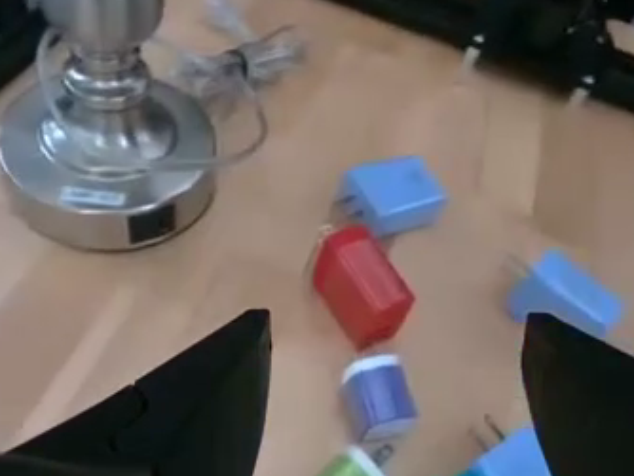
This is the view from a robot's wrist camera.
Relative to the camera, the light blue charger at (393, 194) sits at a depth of 0.404 metres.
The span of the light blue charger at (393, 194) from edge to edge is 0.064 metres.
